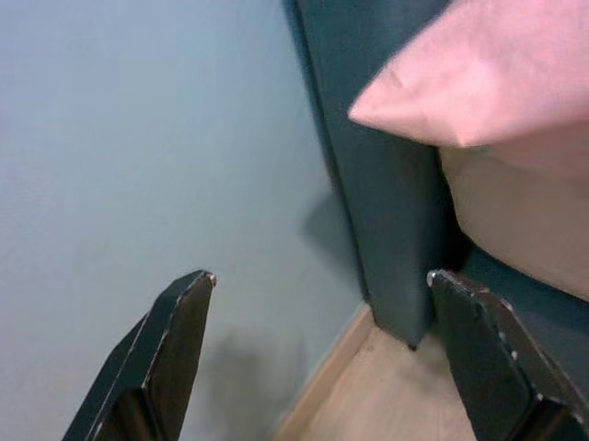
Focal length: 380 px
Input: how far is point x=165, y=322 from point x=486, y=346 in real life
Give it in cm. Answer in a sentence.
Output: From point x=486, y=346 to point x=165, y=322 it is 6.9 centimetres.
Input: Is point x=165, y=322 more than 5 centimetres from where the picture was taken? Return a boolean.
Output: True
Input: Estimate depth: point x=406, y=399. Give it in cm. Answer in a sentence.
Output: Relative to the camera, point x=406, y=399 sits at a depth of 71.8 centimetres.
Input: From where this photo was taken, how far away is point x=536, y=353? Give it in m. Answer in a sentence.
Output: The estimated depth of point x=536, y=353 from the camera is 0.072 metres.
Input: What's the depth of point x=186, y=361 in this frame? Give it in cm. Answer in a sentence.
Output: In this image, the depth of point x=186, y=361 is roughly 8.6 centimetres.
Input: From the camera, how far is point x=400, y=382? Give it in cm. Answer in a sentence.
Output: Along the camera's viewing axis, point x=400, y=382 is 74.2 centimetres out.
